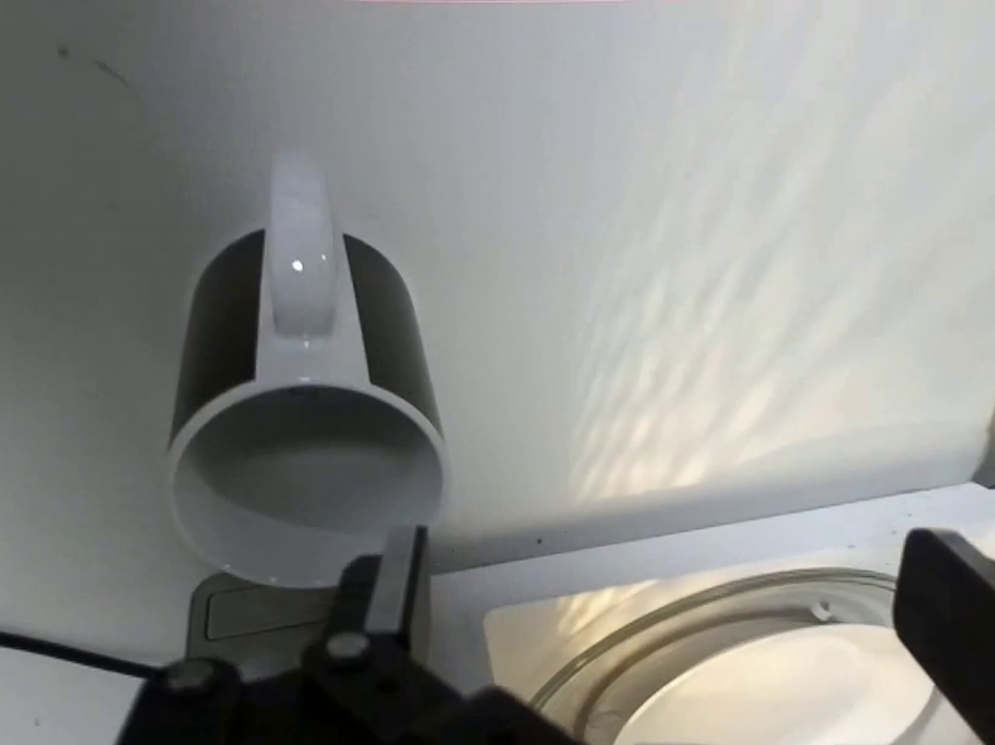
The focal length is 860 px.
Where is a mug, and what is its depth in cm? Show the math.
Pixel: (308, 445)
Edge pixels: (289, 586), (340, 233)
Span in pixels = √((340 − 289)² + (586 − 233)²) = 357 px
Actual span ≈ 12.4 cm
Depth = focal length × actual span ÷ span in pixels = 860 × 12.4 ÷ 357 = 29.9 cm
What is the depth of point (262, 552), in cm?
29.2
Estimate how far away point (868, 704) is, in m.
0.506
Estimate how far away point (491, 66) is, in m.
0.292
